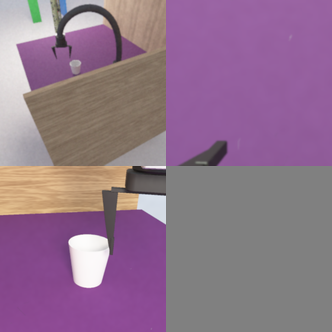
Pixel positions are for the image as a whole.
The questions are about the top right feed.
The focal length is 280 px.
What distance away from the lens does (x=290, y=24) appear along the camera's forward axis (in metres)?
0.240

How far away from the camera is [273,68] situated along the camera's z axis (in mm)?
246

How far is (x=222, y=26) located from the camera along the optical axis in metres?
0.253

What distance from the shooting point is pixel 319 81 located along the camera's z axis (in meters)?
0.239
